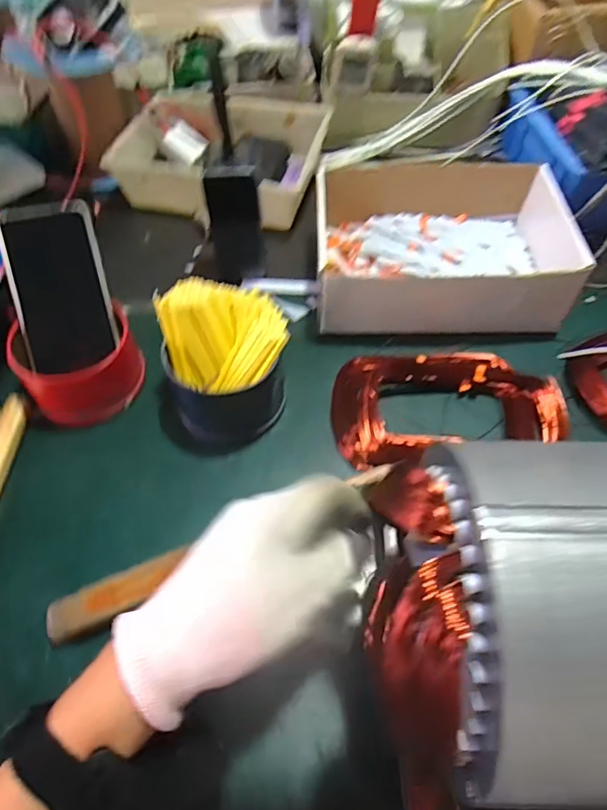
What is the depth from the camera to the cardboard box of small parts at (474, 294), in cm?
52.7
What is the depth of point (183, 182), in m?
0.62
